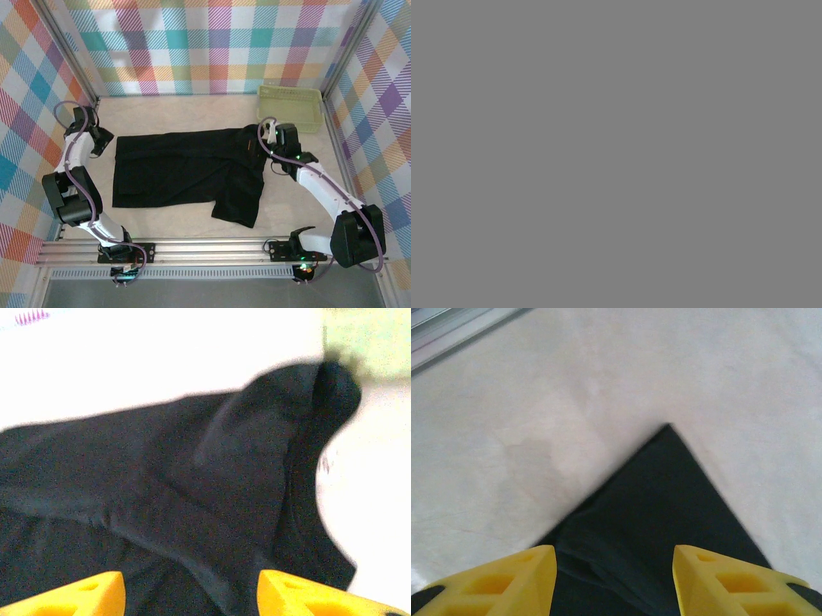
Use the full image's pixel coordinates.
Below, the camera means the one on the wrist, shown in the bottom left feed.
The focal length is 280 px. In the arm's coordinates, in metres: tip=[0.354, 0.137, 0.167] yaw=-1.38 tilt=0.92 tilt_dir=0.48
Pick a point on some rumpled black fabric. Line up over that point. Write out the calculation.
Rumpled black fabric: at (139, 486)
Going straight down, the gripper lands at: (256, 593)
Error right in the image ≈ -0.109 m
Error up in the image ≈ 0.107 m
Image right, in the arm's axes = (cos(yaw), sin(yaw)) = (cos(-1.38), sin(-1.38)) = (0.190, -0.982)
Image up, in the arm's axes = (-sin(yaw), cos(yaw)) = (0.982, 0.190)
Move = error right × image right + error up × image up = -0.109 × (0.190, -0.982) + 0.107 × (0.982, 0.190) = (0.084, 0.127) m
Goal = tip + move = (0.354, 0.137) + (0.084, 0.127) = (0.438, 0.264) m
Length of the move = √(0.084² + 0.127²) = 0.152 m
Lined up to begin with (within 0.02 m)? 0.152 ≥ 0.02, so no
